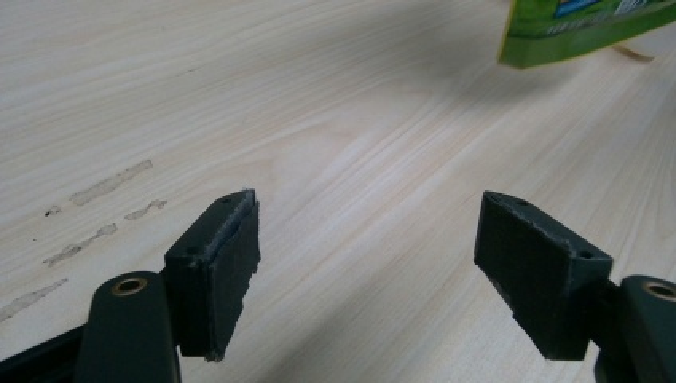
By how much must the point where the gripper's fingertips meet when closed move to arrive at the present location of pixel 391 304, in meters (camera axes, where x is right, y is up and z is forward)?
(0.015, -0.044, 0.046)

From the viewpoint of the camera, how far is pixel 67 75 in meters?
0.209

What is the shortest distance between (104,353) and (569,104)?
322 millimetres

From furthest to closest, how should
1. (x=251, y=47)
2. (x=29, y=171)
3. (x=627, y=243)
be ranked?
(x=251, y=47) > (x=627, y=243) > (x=29, y=171)

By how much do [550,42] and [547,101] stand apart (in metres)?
0.064

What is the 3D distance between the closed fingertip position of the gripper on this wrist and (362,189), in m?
0.081

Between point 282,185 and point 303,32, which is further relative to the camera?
point 303,32

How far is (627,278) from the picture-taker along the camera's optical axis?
6.7 cm

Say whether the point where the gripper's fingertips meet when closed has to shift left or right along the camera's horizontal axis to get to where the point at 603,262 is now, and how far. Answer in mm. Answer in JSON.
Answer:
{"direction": "right", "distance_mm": 43}

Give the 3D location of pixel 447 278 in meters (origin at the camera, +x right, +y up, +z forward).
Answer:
(0.054, -0.043, 0.170)

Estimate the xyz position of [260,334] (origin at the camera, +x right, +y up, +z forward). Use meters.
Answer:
(-0.032, -0.059, 0.144)

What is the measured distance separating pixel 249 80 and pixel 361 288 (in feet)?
0.504

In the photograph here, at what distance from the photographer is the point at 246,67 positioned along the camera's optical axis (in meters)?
0.237

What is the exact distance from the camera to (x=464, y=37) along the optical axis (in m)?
0.303

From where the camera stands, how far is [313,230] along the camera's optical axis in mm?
175

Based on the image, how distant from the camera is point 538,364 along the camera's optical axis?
6.01 inches

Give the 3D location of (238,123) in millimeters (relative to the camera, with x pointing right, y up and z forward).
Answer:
(-60, 41, 207)

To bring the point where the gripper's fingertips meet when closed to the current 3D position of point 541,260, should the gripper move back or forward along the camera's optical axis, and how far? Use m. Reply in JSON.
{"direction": "back", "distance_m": 0.037}

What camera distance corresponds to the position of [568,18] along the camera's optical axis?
0.209 meters

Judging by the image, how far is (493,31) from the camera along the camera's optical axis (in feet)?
1.046

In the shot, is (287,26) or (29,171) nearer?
(29,171)

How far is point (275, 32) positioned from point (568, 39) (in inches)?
7.95

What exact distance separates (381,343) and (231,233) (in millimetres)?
99

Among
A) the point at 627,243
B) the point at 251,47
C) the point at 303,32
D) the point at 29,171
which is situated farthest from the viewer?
the point at 303,32

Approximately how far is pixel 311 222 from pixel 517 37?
0.172m

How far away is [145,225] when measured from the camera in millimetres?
163

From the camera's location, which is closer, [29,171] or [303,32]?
[29,171]
